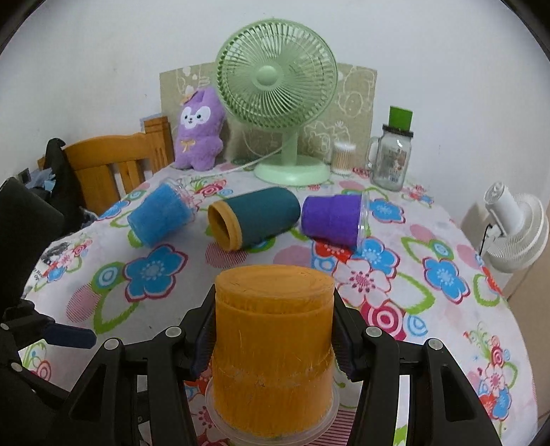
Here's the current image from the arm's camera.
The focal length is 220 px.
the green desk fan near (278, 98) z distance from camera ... 32.2 cm
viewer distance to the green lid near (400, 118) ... 37.1 cm
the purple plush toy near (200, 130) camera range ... 48.1 cm
